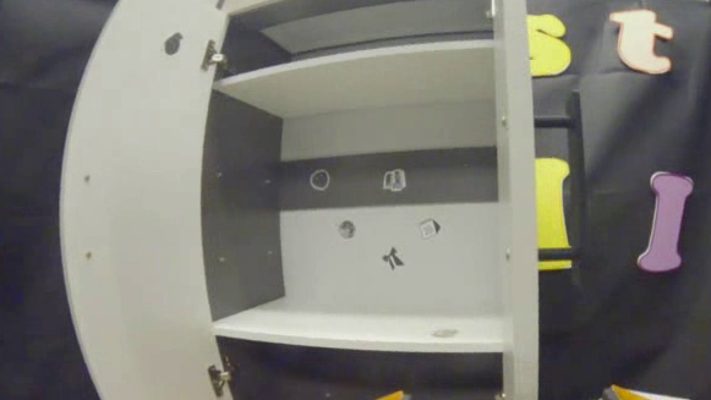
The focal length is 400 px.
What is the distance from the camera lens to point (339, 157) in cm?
78.4

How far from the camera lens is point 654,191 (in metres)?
0.759

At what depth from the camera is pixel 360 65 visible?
569 millimetres

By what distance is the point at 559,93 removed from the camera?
87.7 cm

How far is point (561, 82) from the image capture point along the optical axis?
884 millimetres

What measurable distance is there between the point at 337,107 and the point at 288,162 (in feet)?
0.543

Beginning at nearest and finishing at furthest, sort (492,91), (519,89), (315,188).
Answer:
(519,89) → (492,91) → (315,188)

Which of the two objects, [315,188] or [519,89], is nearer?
[519,89]

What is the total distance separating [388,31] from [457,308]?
2.027 ft

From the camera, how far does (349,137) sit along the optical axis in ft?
2.559

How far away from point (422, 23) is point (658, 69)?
67.9cm

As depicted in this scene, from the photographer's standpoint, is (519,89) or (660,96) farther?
(660,96)

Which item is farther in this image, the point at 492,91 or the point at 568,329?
the point at 568,329

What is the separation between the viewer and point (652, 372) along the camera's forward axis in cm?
72.2

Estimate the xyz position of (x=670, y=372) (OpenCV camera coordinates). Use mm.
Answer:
(810, 529, 697)

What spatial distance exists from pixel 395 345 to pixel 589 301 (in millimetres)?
630

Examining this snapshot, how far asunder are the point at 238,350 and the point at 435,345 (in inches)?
14.79

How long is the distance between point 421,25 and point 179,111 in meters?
0.469

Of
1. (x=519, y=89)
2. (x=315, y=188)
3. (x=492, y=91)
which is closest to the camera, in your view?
(x=519, y=89)

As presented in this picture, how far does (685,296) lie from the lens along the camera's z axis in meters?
0.701

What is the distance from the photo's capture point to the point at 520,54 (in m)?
0.206

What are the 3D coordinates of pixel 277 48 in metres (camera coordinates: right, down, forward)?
(-0.192, -0.362, 0.780)

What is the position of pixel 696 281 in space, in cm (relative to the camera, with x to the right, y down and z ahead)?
(84.9, 22.3, 69.0)
